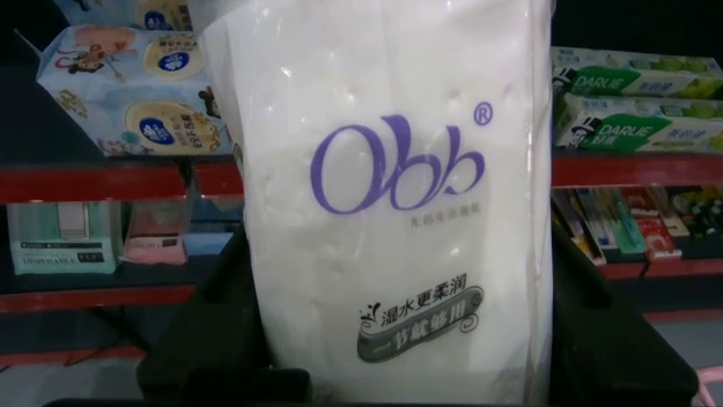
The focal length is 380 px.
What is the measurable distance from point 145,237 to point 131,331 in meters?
0.45

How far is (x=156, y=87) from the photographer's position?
298 mm

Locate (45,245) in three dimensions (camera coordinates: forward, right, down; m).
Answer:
(0.687, -0.585, 0.078)

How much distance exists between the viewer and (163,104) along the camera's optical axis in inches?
12.25

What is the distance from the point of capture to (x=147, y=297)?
2.399 ft

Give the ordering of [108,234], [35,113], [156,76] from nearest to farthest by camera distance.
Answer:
[156,76] → [35,113] → [108,234]

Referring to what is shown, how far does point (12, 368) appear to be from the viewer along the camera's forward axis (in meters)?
1.01

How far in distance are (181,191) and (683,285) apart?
1.35 meters

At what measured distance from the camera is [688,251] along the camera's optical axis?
817 millimetres

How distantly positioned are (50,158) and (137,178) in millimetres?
85

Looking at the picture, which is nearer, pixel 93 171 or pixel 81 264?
pixel 93 171

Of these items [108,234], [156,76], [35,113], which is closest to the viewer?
[156,76]

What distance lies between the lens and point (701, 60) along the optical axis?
46.7cm

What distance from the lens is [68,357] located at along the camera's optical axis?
3.259 feet

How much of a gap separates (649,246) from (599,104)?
23.53 inches

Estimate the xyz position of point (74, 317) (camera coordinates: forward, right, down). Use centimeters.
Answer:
(102.2, -79.1, 31.4)

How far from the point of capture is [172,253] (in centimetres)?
72.6

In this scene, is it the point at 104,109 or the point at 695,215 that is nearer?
the point at 104,109

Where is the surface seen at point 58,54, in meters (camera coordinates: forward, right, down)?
(0.305, -0.248, -0.122)

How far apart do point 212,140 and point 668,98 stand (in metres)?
0.49

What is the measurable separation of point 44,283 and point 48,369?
51.1 centimetres

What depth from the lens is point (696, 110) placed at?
0.41m
